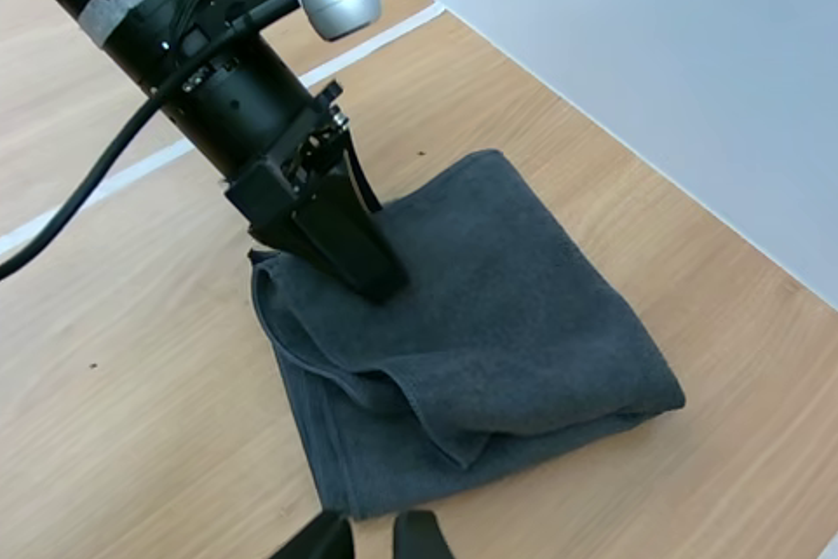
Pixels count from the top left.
Can you estimate how wide the dark grey cloth towel at <507, 359> actually is?
Answer: 178 mm wide.
Say the depth of the dark grey cloth towel at <507, 359>.
Answer: Approximately 346 mm.
